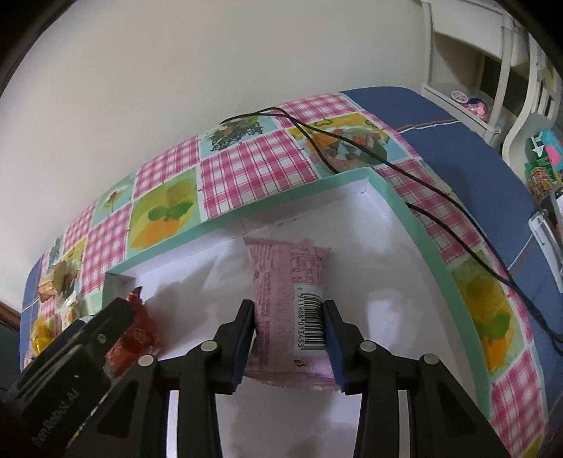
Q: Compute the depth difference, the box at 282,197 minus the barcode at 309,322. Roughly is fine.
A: 7 centimetres.
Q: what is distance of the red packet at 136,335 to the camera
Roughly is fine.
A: 12 centimetres.
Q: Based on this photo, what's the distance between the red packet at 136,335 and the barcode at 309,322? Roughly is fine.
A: 12 centimetres.
